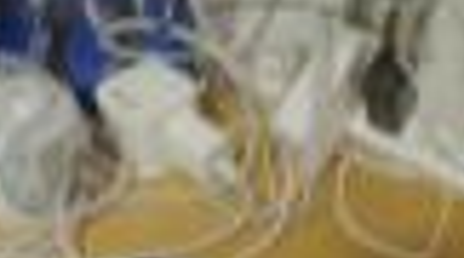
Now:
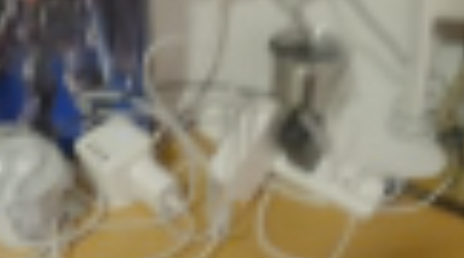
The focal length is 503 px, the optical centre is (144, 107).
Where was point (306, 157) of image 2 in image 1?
[395, 114]
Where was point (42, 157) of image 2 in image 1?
[49, 100]
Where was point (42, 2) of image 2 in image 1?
out of view
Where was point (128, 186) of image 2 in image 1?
[164, 146]
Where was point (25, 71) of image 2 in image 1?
out of view
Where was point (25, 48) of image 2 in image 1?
out of view
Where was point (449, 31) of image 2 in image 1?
out of view
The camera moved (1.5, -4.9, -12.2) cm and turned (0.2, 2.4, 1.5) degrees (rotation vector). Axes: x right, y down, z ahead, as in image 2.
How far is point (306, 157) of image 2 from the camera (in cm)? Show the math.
Match in image 1: (395, 114)
Lens distortion: too large to triangulate
Depth ≈ 46.7 cm
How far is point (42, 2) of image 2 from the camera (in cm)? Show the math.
Match in image 1: out of view, so can't triangulate
Depth ≈ 46.5 cm
